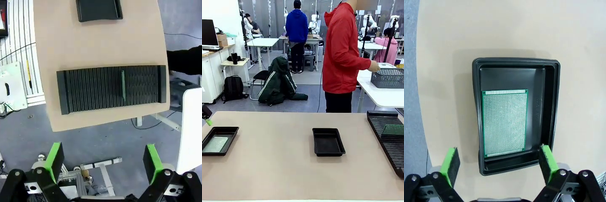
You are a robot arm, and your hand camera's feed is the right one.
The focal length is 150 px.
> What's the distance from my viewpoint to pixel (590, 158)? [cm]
38 cm
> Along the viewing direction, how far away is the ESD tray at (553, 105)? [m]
0.25 m
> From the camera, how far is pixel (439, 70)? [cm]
21 cm
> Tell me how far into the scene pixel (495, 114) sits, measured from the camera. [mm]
244 mm
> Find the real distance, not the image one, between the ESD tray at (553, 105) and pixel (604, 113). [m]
0.22 m
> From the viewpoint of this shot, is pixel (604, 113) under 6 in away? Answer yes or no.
No
